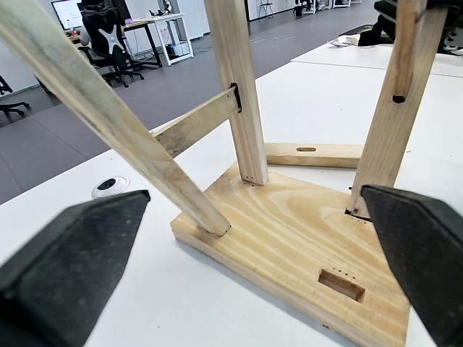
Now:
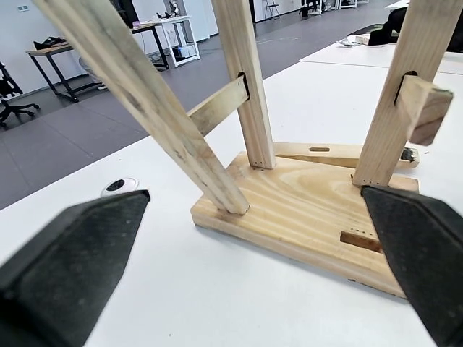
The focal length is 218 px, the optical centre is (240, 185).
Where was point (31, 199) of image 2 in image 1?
[21, 199]
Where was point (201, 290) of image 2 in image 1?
[191, 287]
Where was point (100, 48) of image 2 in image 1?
moved
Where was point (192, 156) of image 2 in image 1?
moved
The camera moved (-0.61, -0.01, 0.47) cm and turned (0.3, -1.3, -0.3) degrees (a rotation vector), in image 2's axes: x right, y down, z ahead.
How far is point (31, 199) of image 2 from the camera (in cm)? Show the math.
Same point in image 1: (21, 199)
Lens distortion: small
Corrected for the turn = (21, 199) rotated by (-0.3, 1.3, 0.3) degrees = (31, 199)
Disparity in x = 31 - 31 = 0 px, too small to triangulate
Depth ≈ 34.4 cm
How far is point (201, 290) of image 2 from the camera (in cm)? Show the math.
Same point in image 1: (191, 287)
Lens distortion: small
Corrected for the turn = (191, 287) rotated by (-0.3, 1.3, 0.3) degrees = (196, 288)
Disparity in x = 196 - 201 = -5 px, too small to triangulate
Depth ≈ 20.3 cm
